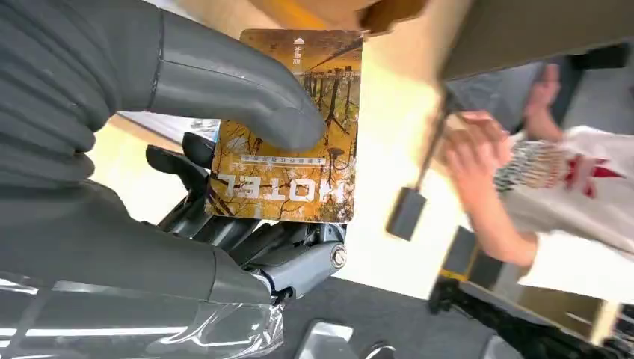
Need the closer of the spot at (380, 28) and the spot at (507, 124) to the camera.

spot at (380, 28)

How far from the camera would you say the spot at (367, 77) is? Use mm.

373

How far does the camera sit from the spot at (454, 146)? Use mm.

452

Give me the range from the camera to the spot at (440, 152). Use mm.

493

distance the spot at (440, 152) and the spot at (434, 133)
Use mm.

34

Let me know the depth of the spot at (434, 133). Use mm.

480

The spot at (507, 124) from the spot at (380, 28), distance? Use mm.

439

